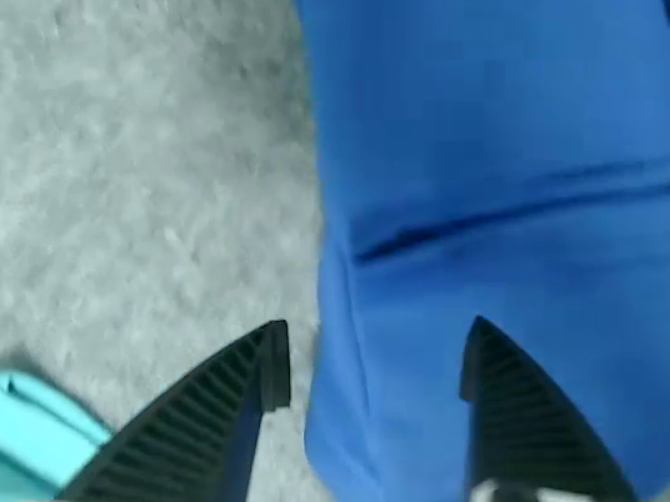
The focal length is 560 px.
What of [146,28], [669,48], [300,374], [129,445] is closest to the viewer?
[129,445]

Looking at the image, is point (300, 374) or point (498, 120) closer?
point (498, 120)

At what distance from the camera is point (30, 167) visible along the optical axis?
18.9 cm

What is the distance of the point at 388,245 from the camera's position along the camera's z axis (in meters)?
0.167

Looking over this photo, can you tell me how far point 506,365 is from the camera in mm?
111

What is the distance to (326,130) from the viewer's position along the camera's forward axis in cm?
15.8

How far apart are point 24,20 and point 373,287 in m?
0.139

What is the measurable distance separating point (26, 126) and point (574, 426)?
182mm

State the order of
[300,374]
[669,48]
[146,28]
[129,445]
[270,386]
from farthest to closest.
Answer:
[300,374], [146,28], [669,48], [270,386], [129,445]

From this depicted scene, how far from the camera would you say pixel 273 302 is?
0.196 m

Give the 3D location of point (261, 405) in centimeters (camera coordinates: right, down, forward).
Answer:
(-1.5, 3.2, 11.9)

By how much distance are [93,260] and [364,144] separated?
10.6cm

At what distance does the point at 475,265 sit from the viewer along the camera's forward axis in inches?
6.51

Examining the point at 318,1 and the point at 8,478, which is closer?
the point at 318,1

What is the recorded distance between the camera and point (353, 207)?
162 millimetres

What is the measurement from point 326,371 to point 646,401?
9.8cm

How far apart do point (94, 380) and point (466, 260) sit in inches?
5.60

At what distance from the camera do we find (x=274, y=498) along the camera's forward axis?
218mm

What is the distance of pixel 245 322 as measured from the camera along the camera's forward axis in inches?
7.84

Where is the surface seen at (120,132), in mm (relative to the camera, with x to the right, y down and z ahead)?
(-70, -39, 184)

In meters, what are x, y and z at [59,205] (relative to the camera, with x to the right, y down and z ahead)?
(-0.095, -0.016, 0.192)

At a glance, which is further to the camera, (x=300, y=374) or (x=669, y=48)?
(x=300, y=374)
